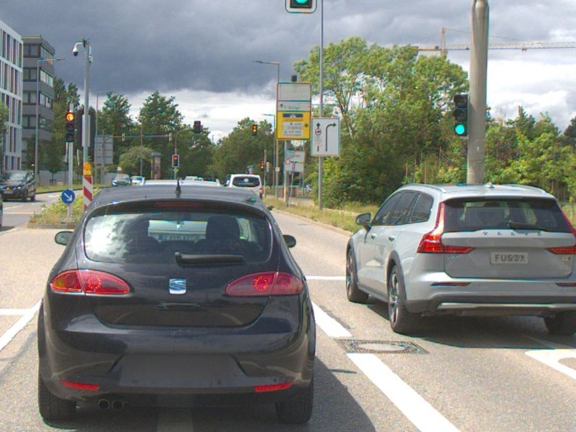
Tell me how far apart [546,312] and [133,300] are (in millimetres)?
5664

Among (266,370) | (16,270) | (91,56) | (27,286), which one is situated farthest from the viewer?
(91,56)

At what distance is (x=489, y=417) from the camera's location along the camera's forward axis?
278 inches

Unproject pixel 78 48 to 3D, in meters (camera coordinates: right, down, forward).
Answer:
(-7.70, -5.89, 38.27)

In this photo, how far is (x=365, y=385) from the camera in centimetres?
811

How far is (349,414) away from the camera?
7144 mm

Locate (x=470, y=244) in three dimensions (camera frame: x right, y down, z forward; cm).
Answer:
(170, 25, 1009)

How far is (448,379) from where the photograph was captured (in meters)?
8.36

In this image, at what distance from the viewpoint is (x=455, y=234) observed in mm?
10205

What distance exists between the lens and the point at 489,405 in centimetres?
744

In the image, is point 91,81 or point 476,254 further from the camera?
point 91,81

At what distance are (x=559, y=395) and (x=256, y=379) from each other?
2811 millimetres

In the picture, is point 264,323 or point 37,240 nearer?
point 264,323

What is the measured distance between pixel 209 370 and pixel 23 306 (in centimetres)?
674

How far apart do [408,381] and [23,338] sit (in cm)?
385

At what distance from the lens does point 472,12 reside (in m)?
22.3

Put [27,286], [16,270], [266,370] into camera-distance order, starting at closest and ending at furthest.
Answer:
[266,370]
[27,286]
[16,270]

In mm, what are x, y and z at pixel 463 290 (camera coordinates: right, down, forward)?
(1629, 657, 10077)

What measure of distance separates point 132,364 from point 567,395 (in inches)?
136

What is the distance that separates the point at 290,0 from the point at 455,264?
12.4 m

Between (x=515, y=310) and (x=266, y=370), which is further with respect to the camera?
(x=515, y=310)

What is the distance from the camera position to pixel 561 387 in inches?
320

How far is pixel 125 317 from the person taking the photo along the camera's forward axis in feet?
19.9
